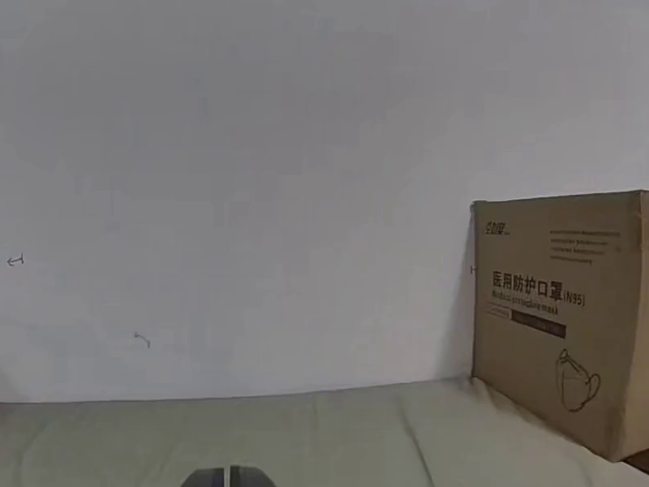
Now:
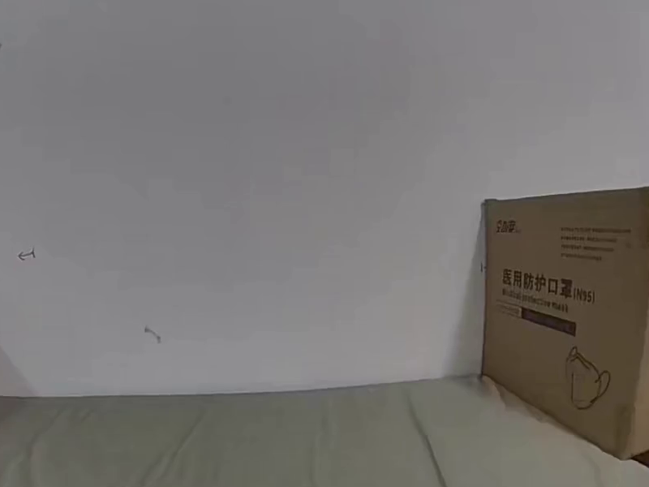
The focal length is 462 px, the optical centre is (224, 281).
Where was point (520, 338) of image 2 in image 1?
[510, 341]
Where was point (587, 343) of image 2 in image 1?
[577, 346]
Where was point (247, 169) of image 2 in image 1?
[235, 173]
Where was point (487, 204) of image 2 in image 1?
[477, 206]
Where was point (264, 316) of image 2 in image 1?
[253, 320]
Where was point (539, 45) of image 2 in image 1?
[529, 45]
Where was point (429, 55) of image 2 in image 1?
[418, 57]
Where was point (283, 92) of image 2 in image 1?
[271, 95]
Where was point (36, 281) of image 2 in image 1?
[25, 286]
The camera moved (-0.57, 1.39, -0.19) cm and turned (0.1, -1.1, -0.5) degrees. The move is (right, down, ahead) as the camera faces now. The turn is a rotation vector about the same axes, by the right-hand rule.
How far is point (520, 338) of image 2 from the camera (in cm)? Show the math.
Same point in image 1: (510, 341)
Lens distortion: too large to triangulate
Estimated depth ≈ 101.3 cm
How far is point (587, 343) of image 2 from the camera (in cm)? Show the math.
Same point in image 1: (577, 346)
Lens distortion: too large to triangulate
Estimated depth ≈ 75.0 cm
